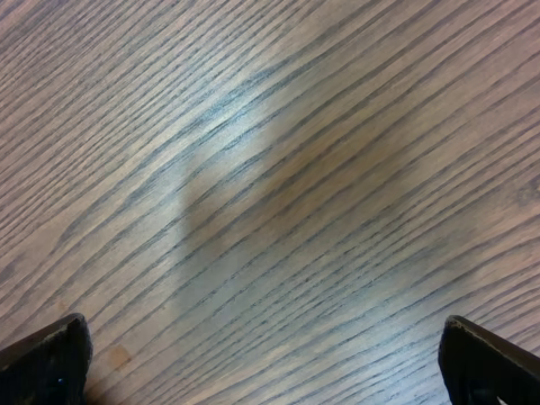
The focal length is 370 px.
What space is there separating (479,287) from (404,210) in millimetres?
57

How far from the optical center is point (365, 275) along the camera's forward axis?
18.8cm

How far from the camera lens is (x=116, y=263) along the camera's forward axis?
19.0cm

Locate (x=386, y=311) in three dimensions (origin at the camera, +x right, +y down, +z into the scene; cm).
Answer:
(6.1, 5.7, 19.2)

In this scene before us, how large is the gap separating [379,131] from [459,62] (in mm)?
47

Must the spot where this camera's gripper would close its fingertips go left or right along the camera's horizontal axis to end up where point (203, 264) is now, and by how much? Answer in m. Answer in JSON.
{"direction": "left", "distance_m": 0.033}

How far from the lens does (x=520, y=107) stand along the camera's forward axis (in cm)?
17.1

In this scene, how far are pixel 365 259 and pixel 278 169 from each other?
0.06 m

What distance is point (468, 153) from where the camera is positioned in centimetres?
17.6

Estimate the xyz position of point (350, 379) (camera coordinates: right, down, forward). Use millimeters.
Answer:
(44, 97, 200)

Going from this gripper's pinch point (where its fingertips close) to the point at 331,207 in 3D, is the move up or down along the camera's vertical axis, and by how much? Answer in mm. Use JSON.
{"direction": "up", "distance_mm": 32}

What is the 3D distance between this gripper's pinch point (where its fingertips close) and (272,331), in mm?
106

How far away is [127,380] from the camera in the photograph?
203mm

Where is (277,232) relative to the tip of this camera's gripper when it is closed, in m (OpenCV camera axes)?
(0.006, -0.019, 0.090)

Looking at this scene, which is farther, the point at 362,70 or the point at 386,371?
the point at 386,371

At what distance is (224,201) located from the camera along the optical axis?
0.18m

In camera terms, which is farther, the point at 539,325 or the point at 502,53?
the point at 539,325

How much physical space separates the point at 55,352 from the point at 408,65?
0.565 feet

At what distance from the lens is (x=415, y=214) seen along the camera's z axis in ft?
0.60

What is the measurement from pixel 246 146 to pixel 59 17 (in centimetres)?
10.6

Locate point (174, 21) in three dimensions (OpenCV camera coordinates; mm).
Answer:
(-44, -84, 167)

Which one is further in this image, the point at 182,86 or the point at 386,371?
the point at 386,371

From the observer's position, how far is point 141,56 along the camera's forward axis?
17.0 cm

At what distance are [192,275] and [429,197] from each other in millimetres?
125

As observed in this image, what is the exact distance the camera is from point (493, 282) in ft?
0.62
